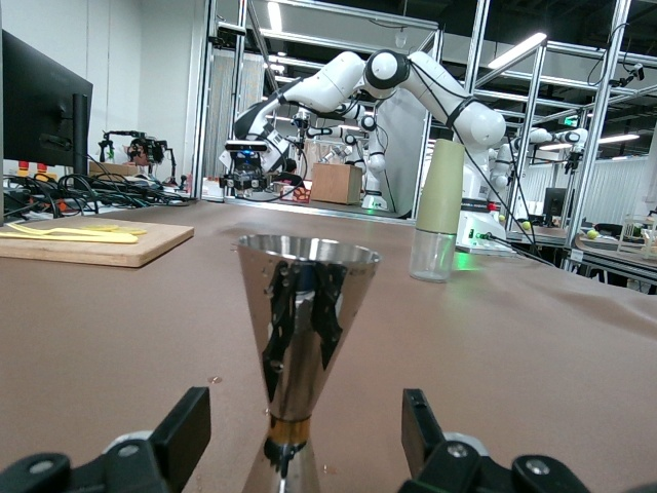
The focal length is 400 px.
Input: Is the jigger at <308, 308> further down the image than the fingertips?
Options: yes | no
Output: no
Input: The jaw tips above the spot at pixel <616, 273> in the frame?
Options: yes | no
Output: no
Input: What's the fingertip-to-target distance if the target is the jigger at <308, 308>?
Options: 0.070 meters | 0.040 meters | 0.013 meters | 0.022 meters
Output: 0.070 meters
